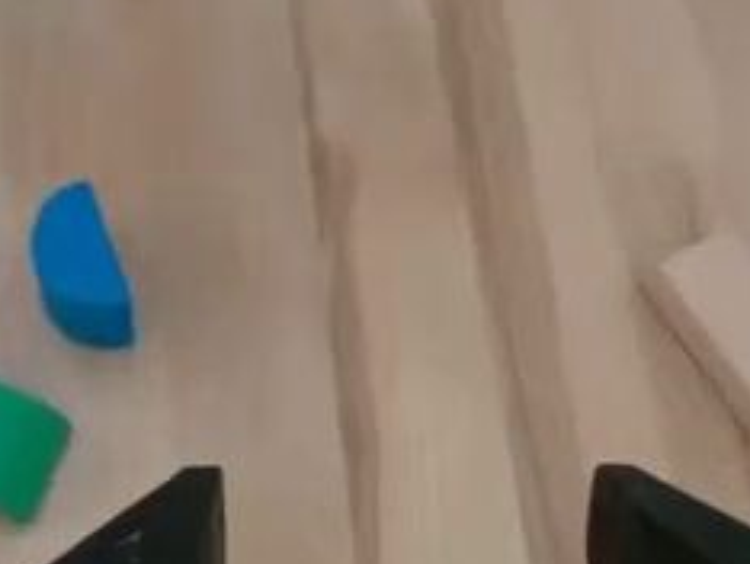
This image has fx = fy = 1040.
the blue block near [88, 296] aperture needed (cm): 2.0
direct distance the plain tan block near [735, 322]–the blue block near [88, 296] (cm): 18.3
length (the blue block near [88, 296]) (cm): 4.2
